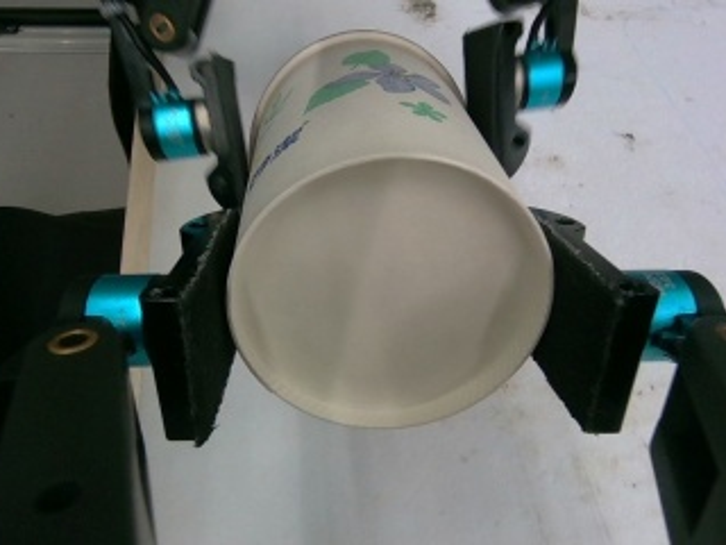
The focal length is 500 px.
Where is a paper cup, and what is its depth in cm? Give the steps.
Pixel: (389, 280)
Endpoints: (229, 320), (495, 163)
Size in pixels = sqrt((495 - 229)^2 + (320 - 163)^2) = 309 px
True size: about 5.1 cm
Distance = focal length * true size / size in pixels = 500 * 5.1 / 309 = 8.3 cm
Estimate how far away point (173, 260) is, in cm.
22.3
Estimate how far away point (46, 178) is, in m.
1.012
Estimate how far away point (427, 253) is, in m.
0.082
